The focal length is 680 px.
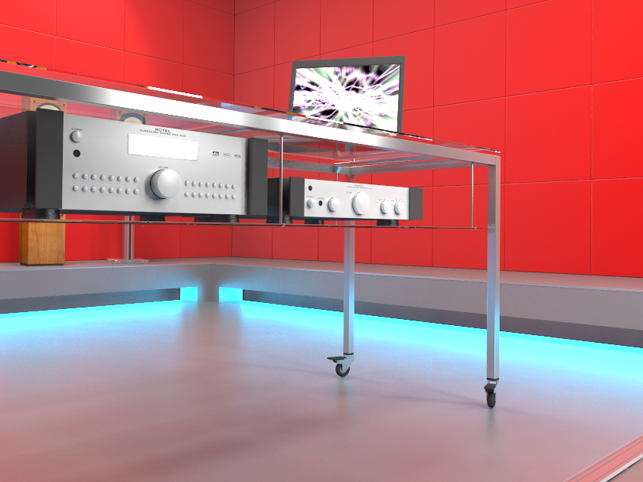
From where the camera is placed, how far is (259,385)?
2057 millimetres

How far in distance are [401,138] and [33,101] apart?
0.80 meters

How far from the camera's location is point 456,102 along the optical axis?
13.4ft

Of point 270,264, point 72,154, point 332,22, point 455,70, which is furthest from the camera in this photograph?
point 332,22

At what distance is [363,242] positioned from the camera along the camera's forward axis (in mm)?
4612

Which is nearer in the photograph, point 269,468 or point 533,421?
point 269,468

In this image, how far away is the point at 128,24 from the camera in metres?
4.90

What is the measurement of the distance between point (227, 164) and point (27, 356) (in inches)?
65.6

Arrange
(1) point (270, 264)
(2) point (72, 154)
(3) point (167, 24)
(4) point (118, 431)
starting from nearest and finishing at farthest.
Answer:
(2) point (72, 154), (4) point (118, 431), (1) point (270, 264), (3) point (167, 24)

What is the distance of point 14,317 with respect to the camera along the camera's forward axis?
3618 mm

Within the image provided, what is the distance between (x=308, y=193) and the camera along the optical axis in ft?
4.49

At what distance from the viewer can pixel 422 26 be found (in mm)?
4257

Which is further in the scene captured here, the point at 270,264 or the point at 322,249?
the point at 322,249

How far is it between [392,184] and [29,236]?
7.30 feet

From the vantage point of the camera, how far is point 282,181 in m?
1.29

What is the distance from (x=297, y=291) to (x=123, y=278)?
3.41 feet

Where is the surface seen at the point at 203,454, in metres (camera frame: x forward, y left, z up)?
(1.43, 0.24, -0.44)

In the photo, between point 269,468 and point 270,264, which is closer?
point 269,468

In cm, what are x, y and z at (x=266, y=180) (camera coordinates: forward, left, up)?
(127, 10, 11)

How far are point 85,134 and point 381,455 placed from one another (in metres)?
0.87

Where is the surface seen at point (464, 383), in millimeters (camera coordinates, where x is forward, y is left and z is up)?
(2101, -441, -440)

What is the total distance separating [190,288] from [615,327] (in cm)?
266

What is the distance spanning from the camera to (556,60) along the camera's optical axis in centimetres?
364
